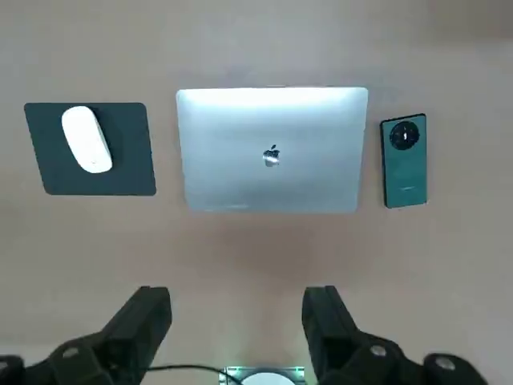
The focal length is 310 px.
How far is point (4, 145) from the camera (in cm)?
54.4
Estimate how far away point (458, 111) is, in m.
0.504
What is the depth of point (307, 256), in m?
0.602
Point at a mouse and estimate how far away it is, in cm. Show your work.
Location: (86, 140)
Edges: (73, 106), (98, 172)
Size in the image = sqrt((98 - 73)^2 + (172 - 106)^2) = 71 px
Real size ≈ 11.3 cm
Depth = focal length * real size / size in the image = 310 * 11.3 / 71 = 49.3 cm
